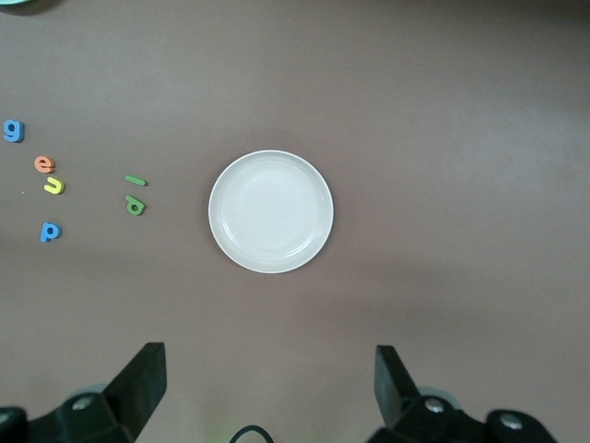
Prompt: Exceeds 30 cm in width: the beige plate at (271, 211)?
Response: No.

